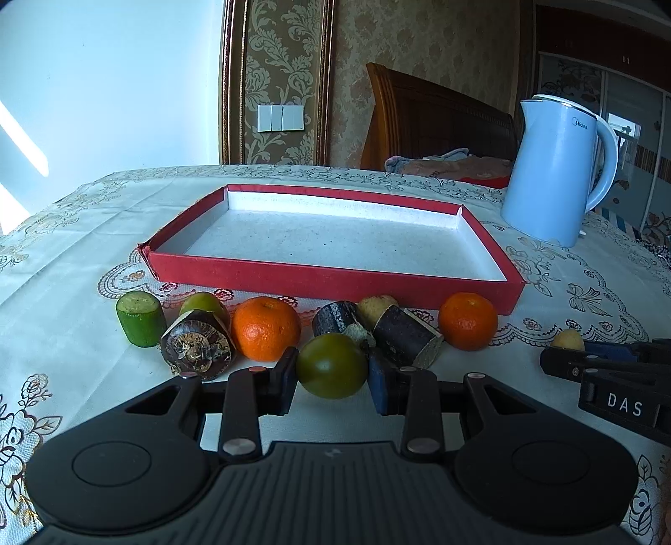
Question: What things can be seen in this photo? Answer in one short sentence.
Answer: There is a shallow box, a kettle, orange fruits, green round fruits, dark-skinned cut pieces, a cut green piece, black grippers, a patterned tablecloth and wall switches.

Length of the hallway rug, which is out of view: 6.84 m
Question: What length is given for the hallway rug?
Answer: The hallway rug is given as 6.84 m long.

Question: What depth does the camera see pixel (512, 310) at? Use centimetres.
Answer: 24.0 cm

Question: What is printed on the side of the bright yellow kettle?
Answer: The kettle is light blue, not yellow.

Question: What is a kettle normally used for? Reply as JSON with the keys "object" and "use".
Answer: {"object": "kettle", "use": "boiling water"}

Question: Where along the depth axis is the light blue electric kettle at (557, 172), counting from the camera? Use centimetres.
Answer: 36.7 cm

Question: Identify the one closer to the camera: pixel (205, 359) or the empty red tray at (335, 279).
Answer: pixel (205, 359)

